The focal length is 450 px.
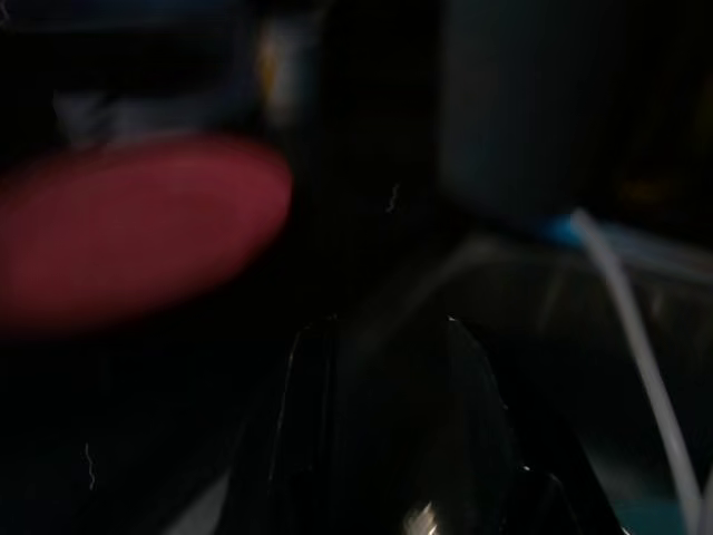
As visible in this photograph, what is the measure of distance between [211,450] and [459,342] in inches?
5.10

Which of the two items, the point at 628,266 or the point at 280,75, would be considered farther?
the point at 280,75

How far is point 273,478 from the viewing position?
6.6cm

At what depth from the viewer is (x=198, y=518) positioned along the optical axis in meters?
0.178

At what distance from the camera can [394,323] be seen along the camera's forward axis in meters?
0.276

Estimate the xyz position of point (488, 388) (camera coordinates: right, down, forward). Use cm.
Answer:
(2.5, 2.5, 8.4)

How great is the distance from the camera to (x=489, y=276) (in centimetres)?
31.6

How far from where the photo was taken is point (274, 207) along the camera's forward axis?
0.300 m

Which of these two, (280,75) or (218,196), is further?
(280,75)

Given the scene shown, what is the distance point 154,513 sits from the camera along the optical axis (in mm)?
169

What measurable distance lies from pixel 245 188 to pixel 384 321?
0.491 feet

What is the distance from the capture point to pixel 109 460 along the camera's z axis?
17.3 cm

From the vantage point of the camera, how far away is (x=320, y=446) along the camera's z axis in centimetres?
7.1

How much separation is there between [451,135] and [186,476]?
255 millimetres

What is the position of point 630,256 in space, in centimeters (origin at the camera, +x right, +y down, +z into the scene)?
(18.2, 0.0, 29.6)

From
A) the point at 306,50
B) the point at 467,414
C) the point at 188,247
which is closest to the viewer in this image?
the point at 467,414

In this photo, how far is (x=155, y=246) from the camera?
0.952ft

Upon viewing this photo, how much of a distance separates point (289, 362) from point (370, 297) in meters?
0.175

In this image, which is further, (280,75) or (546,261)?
(280,75)

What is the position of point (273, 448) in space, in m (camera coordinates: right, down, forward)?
(-0.013, 0.030, 0.070)

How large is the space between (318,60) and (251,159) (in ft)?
0.585

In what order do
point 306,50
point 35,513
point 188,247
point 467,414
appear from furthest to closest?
point 306,50 → point 188,247 → point 35,513 → point 467,414

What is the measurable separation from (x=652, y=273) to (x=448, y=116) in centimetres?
16.9
